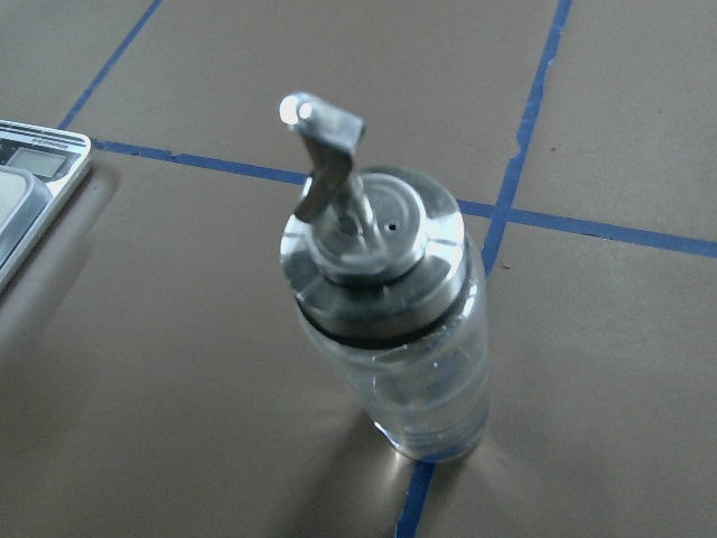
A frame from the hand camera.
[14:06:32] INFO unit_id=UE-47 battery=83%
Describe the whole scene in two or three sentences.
A clear container with a shiny metal top and an angled metal piece sticking up from it stands on a brownish-grey surface marked with crossing blue lines. Part of a silver and white object with a small grey panel is visible at the left edge. The view is from above, and the lighting is fairly dim.
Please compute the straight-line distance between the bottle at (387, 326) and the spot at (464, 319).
Roughly 0.027 m
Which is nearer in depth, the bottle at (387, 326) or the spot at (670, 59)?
The bottle at (387, 326)
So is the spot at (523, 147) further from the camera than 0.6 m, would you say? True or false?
False
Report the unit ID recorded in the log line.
UE-47
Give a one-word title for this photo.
Dispenser
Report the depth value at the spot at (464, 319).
Roughly 0.151 m
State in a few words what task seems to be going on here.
possibly approaching a container from above
